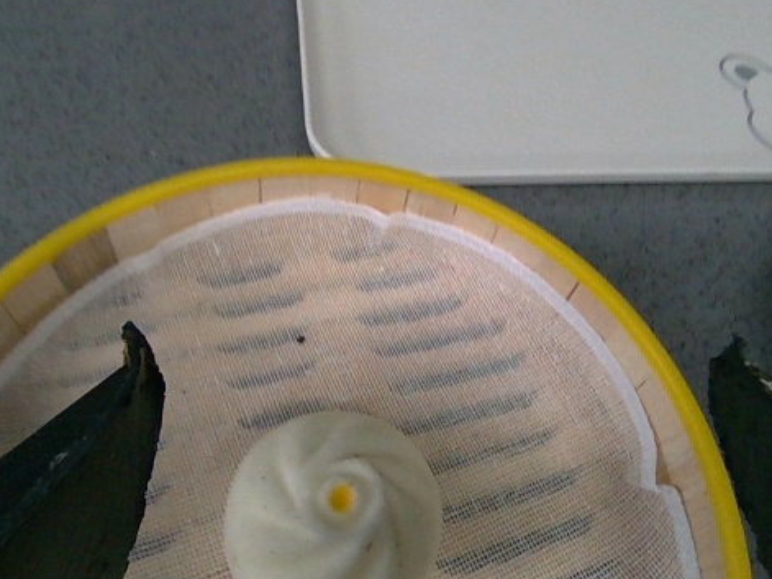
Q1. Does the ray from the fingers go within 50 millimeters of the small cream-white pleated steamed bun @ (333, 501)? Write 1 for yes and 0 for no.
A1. 0

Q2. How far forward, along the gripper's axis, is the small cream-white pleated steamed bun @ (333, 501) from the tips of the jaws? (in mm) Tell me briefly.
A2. Close to 27 millimeters.

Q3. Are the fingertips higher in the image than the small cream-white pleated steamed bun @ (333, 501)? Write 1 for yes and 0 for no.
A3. 1.

